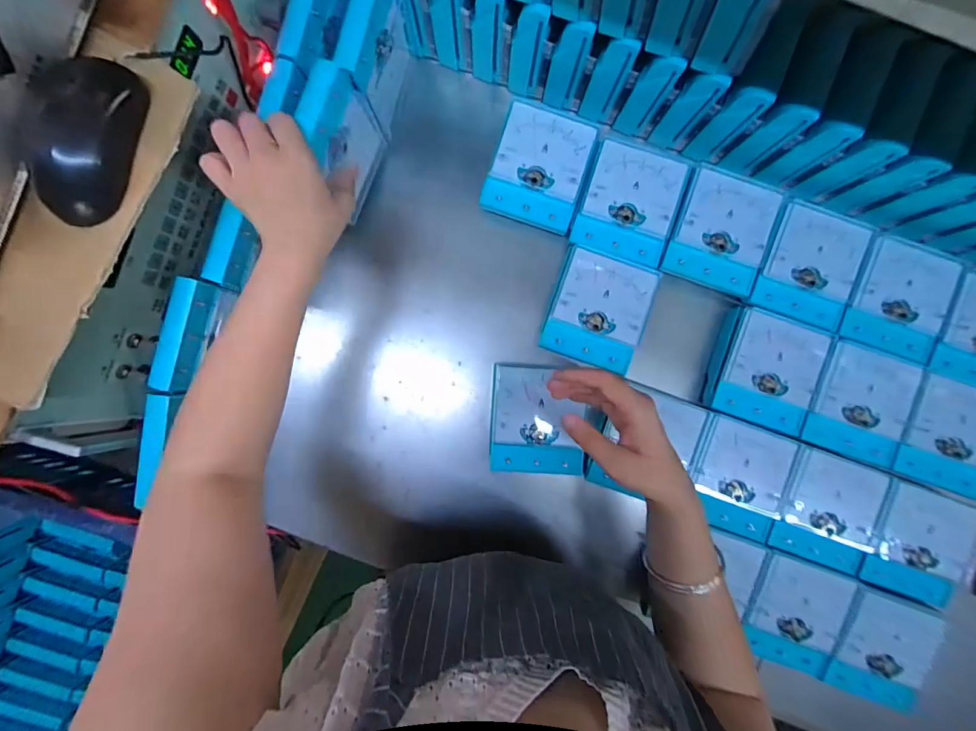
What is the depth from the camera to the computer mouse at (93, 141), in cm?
28.9
